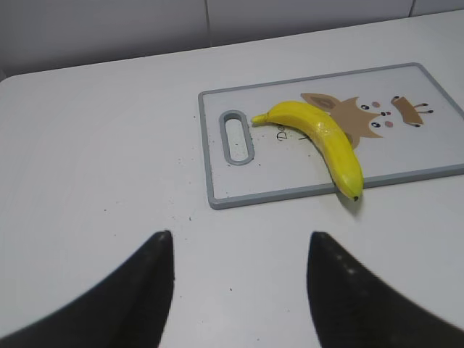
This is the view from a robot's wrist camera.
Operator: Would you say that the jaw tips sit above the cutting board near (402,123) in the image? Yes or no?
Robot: no
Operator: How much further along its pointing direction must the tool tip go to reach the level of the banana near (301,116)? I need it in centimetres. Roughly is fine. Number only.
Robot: 37
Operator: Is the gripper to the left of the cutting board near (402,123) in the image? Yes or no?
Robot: yes
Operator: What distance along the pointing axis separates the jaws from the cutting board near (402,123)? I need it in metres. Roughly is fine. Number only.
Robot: 0.38
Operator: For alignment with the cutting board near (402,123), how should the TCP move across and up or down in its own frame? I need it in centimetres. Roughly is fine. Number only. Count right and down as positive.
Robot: [23, 5]
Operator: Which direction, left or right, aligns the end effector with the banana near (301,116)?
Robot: right
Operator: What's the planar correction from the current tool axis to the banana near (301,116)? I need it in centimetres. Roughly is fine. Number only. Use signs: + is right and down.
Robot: [9, 4]
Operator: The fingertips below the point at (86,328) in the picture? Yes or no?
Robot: no
